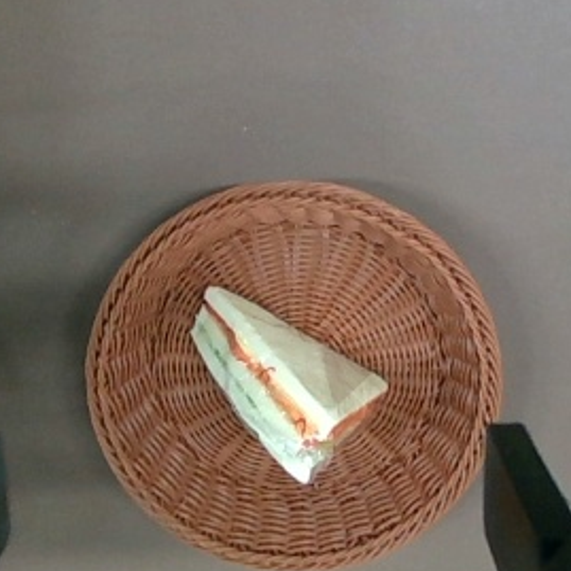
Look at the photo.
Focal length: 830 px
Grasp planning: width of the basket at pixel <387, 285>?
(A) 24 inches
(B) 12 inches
(B) 12 inches
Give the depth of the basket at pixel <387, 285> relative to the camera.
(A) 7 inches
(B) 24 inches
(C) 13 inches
(B) 24 inches
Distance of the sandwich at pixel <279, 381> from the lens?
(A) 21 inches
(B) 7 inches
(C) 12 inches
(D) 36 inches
(A) 21 inches
